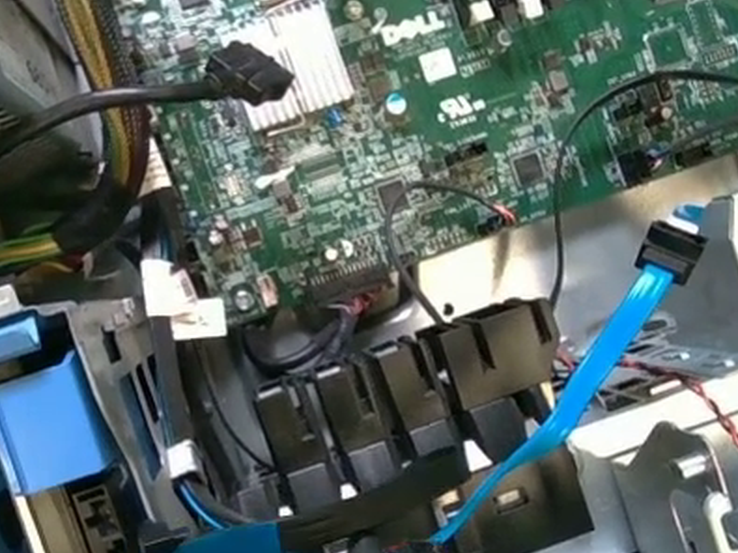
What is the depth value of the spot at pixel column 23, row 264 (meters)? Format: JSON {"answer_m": 0.223}
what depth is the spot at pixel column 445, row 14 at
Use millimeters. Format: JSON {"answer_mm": 316}
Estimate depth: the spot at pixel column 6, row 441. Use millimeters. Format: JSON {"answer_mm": 158}
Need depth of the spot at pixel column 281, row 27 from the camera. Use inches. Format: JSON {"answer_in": 11.7}
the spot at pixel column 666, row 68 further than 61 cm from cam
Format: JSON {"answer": false}
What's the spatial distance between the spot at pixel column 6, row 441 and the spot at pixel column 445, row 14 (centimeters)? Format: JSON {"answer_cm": 24.5}
